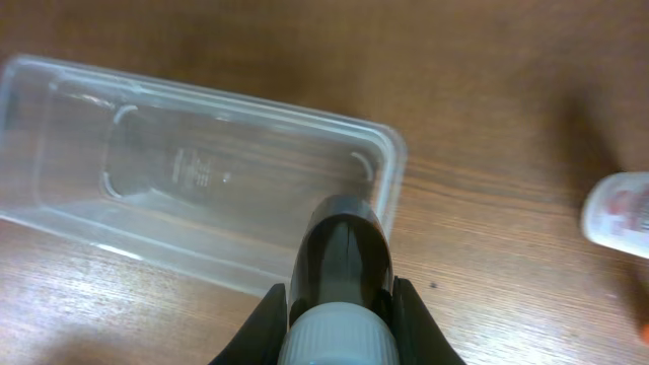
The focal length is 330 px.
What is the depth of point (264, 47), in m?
0.333
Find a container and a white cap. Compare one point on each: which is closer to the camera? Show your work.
Container: pixel (178, 173), depth ≈ 34.9 cm
White cap: pixel (339, 335), depth ≈ 6.8 cm
Comparison: 6.8 < 34.9
Closer: white cap
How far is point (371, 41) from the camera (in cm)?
31.6
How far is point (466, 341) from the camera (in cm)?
30.3
